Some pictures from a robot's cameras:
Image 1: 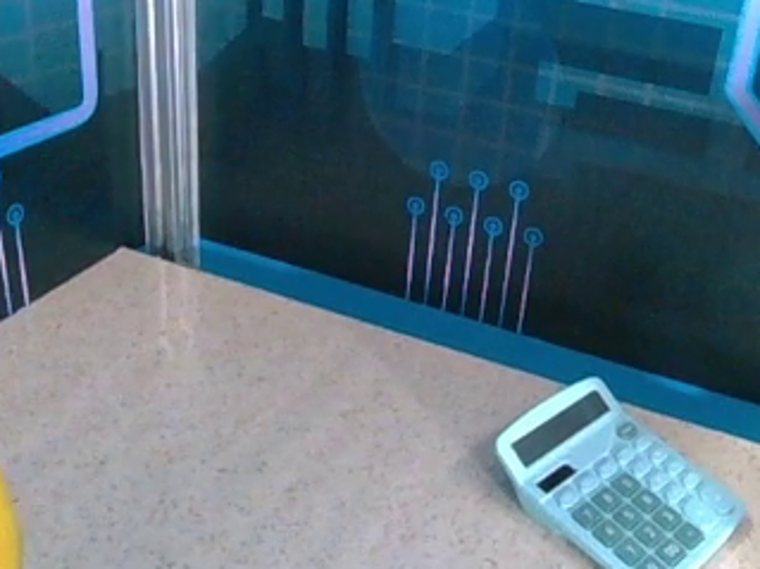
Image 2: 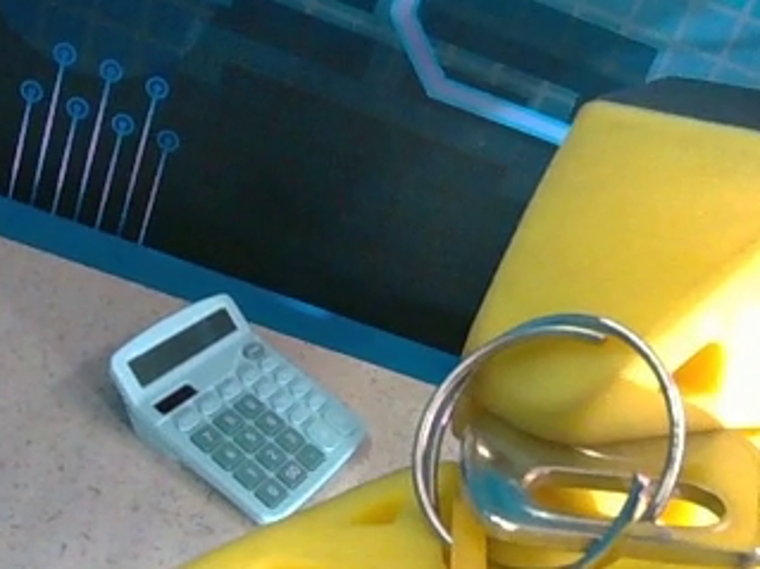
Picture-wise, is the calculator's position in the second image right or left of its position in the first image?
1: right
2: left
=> 2: left
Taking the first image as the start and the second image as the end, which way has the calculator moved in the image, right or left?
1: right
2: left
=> 2: left
